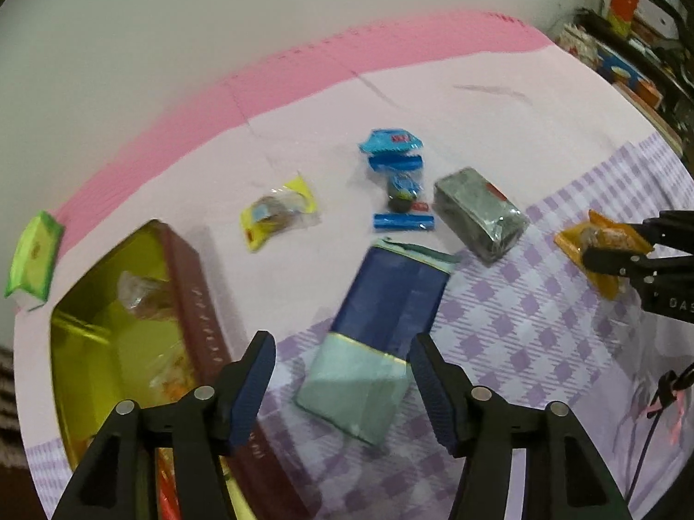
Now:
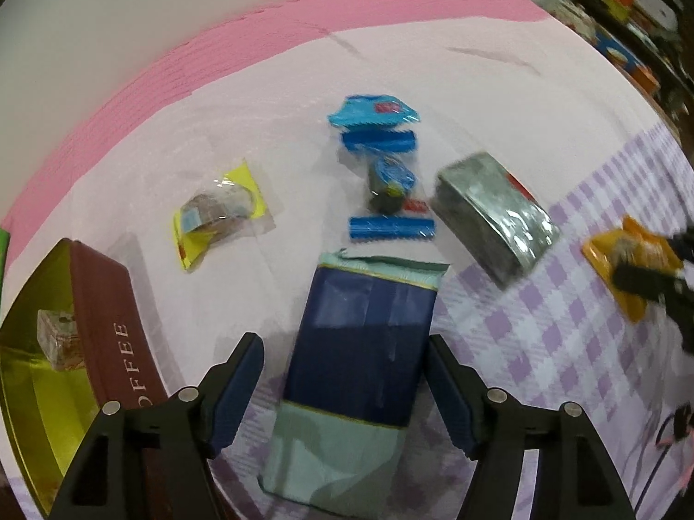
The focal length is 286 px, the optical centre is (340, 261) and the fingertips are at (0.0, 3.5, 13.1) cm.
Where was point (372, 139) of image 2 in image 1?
[390, 161]
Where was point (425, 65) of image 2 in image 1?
[433, 102]
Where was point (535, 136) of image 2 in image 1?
[520, 155]
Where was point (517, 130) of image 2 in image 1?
[505, 151]
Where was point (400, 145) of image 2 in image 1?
[411, 165]
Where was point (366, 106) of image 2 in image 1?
[385, 138]
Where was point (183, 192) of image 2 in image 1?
[248, 196]
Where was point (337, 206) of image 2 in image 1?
[365, 207]
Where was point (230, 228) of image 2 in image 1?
[287, 222]
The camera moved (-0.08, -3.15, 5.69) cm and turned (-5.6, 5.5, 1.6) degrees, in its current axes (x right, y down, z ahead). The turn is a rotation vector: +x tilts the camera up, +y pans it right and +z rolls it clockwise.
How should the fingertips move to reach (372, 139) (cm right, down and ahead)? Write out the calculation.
Same point in image 1: (390, 161)
Lens distortion: too large to triangulate
Depth: about 13.7 cm
Right of the camera: about 1.6 cm
Down from the camera: about -6.3 cm
From the fingertips = (right, down, depth) - fingertips = (1.6, -6.3, 13.7) - (0.0, 3.5, 13.1) = (1.6, -9.8, 0.6) cm
Is that point where the fingertips would close? no
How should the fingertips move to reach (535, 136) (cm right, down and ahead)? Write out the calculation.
Same point in image 1: (520, 155)
Lens distortion: too large to triangulate
Depth: about 16.2 cm
Right of the camera: about 14.6 cm
Down from the camera: about -9.4 cm
From the fingertips = (right, down, depth) - fingertips = (14.6, -9.4, 16.2) - (0.0, 3.5, 13.1) = (14.6, -12.9, 3.1) cm
Is that point where the fingertips would close? no
